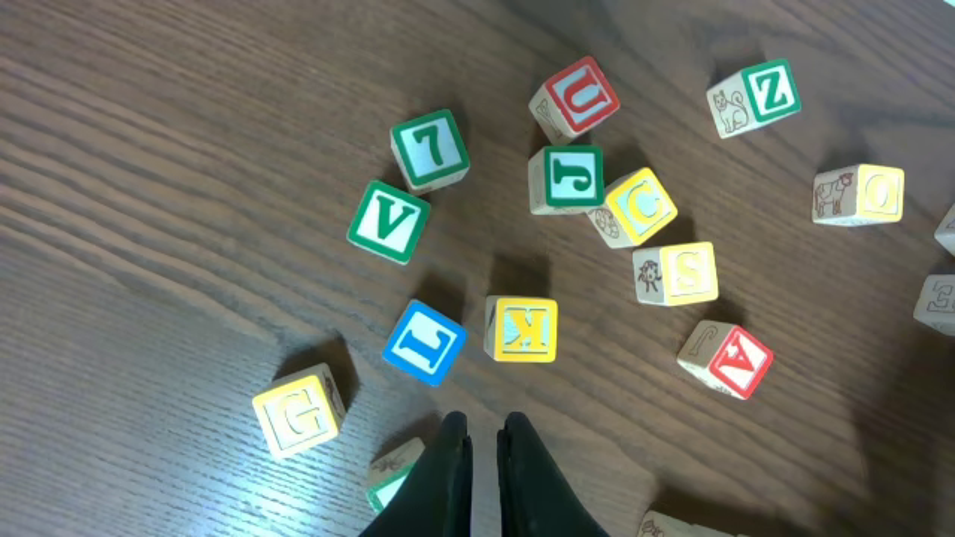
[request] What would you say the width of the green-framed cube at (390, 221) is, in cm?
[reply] Maybe 2.9 cm.
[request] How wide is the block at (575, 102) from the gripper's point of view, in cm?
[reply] About 3.9 cm across.
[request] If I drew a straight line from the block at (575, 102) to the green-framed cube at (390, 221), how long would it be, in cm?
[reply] Estimated: 10.7 cm.
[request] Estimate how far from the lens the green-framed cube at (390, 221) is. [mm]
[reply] Around 221 mm.
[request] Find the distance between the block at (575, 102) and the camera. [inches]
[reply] Looks like 9.3 in.
